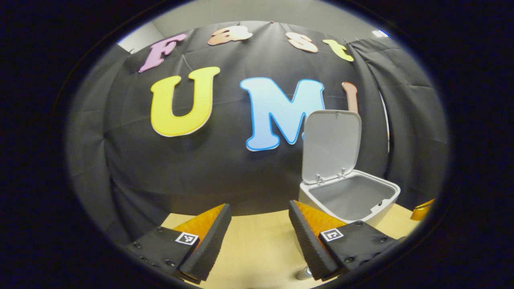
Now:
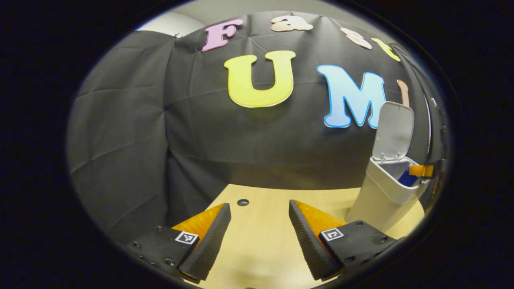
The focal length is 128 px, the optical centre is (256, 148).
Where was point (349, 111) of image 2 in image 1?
[276, 129]
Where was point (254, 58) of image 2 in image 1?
[178, 78]
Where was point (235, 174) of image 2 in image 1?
[173, 204]
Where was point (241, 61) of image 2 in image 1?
[166, 84]
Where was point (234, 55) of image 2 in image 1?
[162, 77]
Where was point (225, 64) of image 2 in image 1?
[152, 88]
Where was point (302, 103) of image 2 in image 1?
[222, 126]
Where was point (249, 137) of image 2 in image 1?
[173, 168]
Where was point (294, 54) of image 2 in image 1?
[218, 71]
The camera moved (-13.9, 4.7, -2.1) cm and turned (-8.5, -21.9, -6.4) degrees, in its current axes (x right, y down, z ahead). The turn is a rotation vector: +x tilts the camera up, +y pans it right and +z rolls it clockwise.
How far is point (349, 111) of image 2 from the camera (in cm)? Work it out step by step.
Same point in image 1: (276, 129)
Lens distortion: too large to triangulate
Estimated depth ≈ 46.6 cm
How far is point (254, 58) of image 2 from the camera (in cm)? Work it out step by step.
Same point in image 1: (178, 78)
Lens distortion: too large to triangulate
Estimated depth ≈ 52.1 cm
